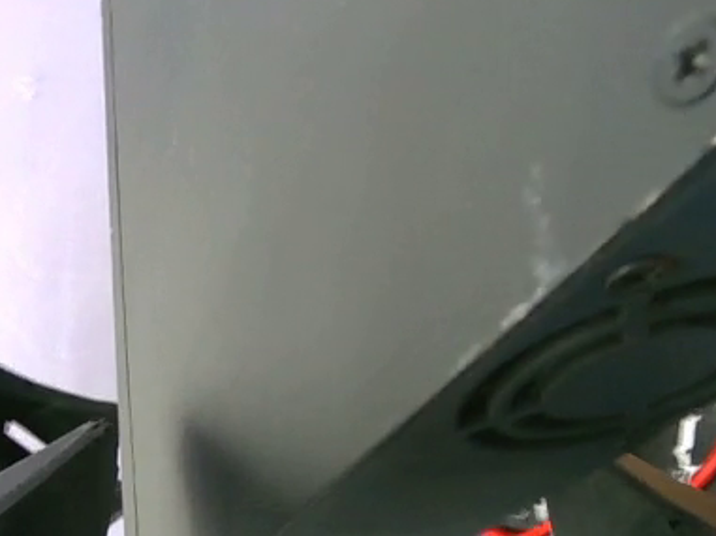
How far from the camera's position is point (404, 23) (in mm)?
80

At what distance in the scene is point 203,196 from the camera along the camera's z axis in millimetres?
145

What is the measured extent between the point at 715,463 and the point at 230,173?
334 mm

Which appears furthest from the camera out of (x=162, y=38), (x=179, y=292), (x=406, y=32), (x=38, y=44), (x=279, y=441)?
(x=38, y=44)

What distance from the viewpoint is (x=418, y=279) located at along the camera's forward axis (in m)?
0.073

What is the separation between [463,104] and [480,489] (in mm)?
53

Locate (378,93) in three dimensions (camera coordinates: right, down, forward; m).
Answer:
(0.002, -0.019, 0.083)

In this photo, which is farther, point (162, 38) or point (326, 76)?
point (162, 38)

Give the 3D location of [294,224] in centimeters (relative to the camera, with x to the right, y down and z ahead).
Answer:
(-0.9, -0.6, 10.2)

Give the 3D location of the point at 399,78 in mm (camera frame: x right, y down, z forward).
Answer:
(4, -20, 80)

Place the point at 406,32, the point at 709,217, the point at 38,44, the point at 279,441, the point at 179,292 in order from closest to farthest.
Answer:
1. the point at 709,217
2. the point at 406,32
3. the point at 279,441
4. the point at 179,292
5. the point at 38,44

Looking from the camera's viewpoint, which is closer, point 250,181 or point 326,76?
point 326,76

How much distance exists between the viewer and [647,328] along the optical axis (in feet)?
0.211

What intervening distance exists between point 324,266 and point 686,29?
0.053m

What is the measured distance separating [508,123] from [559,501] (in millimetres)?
93

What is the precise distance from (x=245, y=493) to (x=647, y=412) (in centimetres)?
6.1

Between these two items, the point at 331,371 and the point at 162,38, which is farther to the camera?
the point at 162,38

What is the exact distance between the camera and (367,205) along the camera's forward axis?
0.083 meters

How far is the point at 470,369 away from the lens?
0.214 feet

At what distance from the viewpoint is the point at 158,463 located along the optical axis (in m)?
0.161

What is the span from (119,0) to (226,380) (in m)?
0.190

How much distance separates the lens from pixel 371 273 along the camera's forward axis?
8.1 centimetres

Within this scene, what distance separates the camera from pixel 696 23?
0.155ft
